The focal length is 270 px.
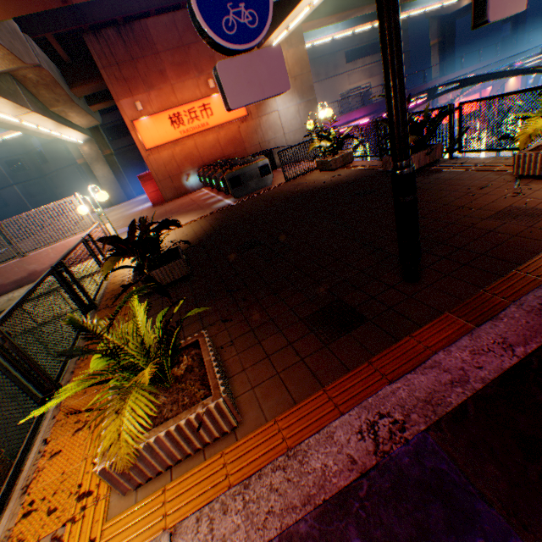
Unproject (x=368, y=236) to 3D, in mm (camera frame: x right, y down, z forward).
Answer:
(1720, -603, 4766)

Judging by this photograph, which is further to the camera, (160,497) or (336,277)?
(336,277)

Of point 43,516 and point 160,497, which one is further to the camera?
point 43,516

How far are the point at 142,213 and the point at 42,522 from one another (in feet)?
54.4

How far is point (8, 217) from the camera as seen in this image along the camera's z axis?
33875 mm

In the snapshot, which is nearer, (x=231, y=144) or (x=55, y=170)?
(x=231, y=144)

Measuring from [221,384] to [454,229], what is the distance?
4.01 meters

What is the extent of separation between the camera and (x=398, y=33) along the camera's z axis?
2230 millimetres

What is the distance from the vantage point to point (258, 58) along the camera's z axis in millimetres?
1924

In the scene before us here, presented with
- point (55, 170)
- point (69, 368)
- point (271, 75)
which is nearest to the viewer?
point (271, 75)

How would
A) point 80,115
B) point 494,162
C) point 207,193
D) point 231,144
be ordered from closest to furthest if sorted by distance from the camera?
point 494,162 < point 207,193 < point 231,144 < point 80,115

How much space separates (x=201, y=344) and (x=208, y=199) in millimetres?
11782

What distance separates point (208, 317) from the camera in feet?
13.6

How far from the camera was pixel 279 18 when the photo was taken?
1339cm

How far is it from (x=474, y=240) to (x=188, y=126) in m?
17.0

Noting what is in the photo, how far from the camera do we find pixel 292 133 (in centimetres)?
1898

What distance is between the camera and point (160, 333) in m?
2.49

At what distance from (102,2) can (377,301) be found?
1964 cm

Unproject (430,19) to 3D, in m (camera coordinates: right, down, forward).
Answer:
(20.75, -32.74, 35.22)

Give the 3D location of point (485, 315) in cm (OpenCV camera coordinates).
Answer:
(206, 43, 260)

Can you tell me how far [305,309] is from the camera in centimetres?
356

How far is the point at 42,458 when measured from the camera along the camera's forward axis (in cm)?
278

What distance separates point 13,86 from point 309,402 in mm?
17721
